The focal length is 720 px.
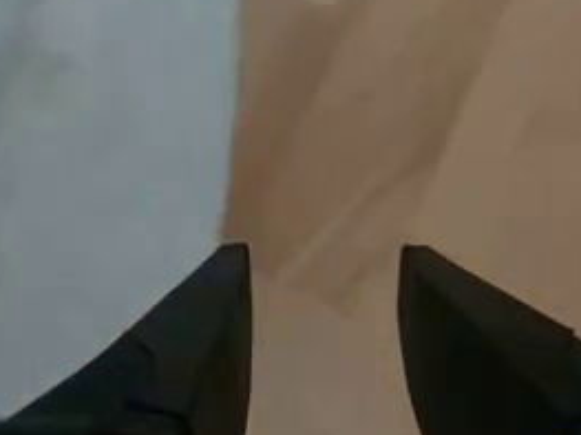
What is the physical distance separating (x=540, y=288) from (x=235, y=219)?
0.342 feet

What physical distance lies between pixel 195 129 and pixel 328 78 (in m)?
0.044

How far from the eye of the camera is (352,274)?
8.47 inches

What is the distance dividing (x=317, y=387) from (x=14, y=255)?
0.092 meters

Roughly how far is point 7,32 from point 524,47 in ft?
0.529

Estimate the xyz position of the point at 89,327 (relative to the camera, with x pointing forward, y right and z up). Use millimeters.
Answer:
(191, -53, -29)

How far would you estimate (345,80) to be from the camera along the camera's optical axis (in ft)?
0.706

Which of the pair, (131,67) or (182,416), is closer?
(182,416)

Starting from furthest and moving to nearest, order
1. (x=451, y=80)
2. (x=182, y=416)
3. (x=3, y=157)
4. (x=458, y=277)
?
(x=451, y=80) → (x=3, y=157) → (x=458, y=277) → (x=182, y=416)

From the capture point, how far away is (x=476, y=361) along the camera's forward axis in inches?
3.08

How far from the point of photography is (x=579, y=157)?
242 mm

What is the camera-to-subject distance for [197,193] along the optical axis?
0.200m

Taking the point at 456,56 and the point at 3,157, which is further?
the point at 456,56

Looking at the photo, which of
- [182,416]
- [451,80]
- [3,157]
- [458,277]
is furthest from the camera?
[451,80]

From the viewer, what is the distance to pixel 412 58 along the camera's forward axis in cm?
22.2

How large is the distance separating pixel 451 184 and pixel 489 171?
0.015m

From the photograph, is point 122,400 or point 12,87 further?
point 12,87

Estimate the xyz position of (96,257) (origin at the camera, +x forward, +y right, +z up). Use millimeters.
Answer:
(192, -52, -10)

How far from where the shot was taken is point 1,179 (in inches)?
7.24

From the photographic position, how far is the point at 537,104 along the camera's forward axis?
237 mm

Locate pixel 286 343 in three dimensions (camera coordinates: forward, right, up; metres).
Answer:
(0.209, -0.001, -0.036)

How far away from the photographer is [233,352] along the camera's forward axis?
83 millimetres
